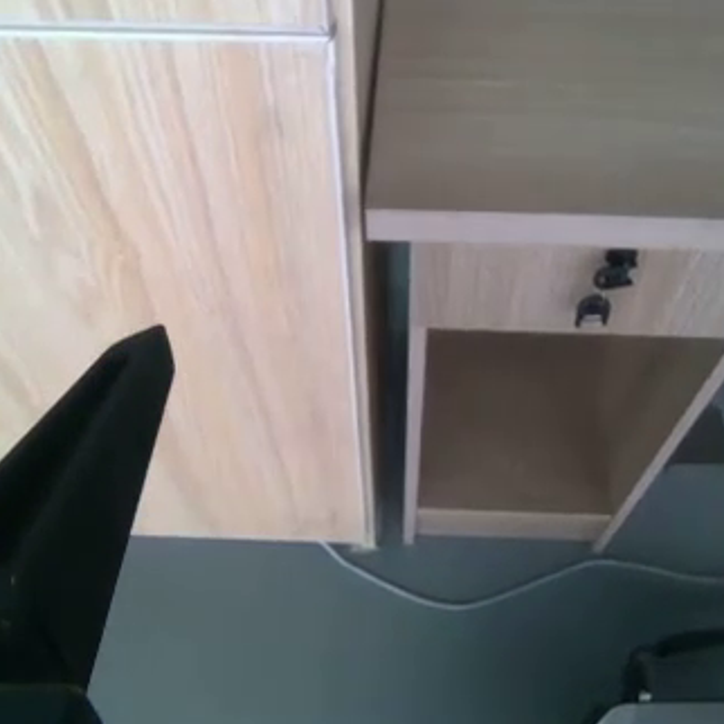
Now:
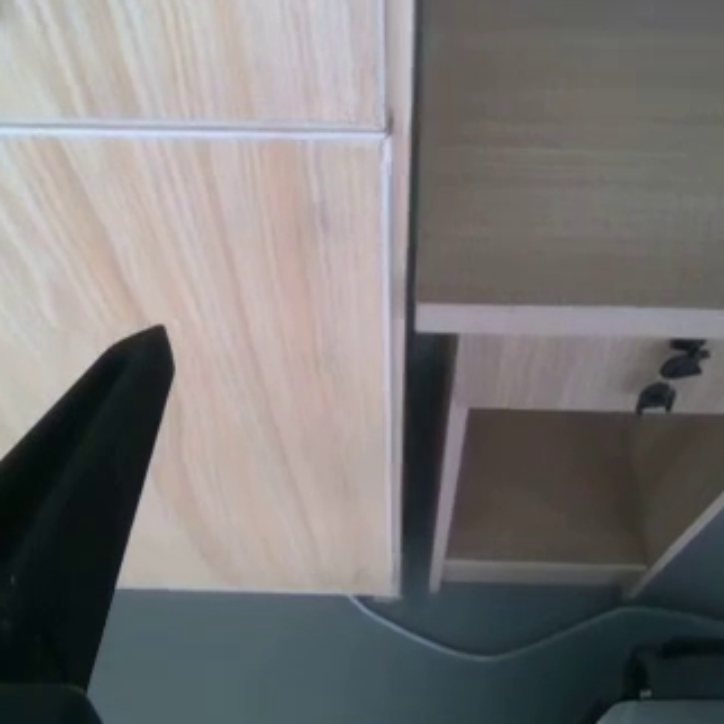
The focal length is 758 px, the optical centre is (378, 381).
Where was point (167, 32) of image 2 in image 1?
out of view
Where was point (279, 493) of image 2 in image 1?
[253, 423]
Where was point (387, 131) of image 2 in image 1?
[330, 35]
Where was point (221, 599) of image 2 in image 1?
[203, 549]
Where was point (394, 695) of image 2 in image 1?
[368, 639]
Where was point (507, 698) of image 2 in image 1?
[476, 642]
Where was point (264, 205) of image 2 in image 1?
[224, 109]
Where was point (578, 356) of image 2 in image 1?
[521, 270]
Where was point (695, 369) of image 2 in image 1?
[626, 280]
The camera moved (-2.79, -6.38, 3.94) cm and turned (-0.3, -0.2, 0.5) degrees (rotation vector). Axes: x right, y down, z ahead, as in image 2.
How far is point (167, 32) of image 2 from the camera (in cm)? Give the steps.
Same point in image 1: out of view, so can't triangulate
Depth: about 29.7 cm
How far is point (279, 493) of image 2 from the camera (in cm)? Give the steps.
Same point in image 1: (253, 423)
Lens distortion: small
Corrected for the turn = (253, 423) rotated by (0.3, 0.2, -0.5) degrees = (256, 420)
Shift in y = 420 - 493 = -73 px
Pixels from centre = 420 - 381 = 39 px
Depth = (focal length * move down - pixels from centre * move ahead) / shift = (758 * (-6.38) - 39 * 3.94) / (-73) = (-4836.04 - 153.66) / (-73) = -4989.7 / (-73) = 68.4 cm
